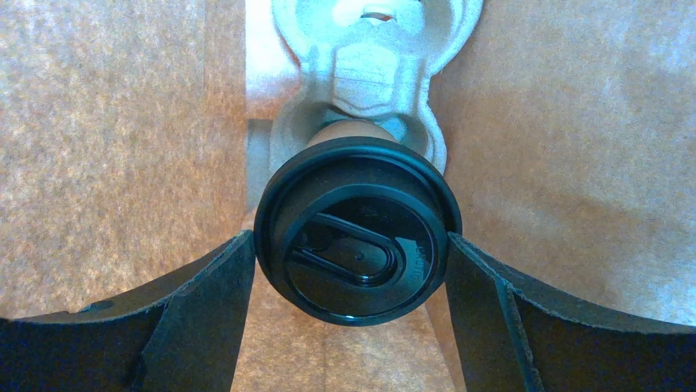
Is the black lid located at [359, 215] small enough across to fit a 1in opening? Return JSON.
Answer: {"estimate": false}
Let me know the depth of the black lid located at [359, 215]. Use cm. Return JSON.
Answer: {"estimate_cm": 13.2}
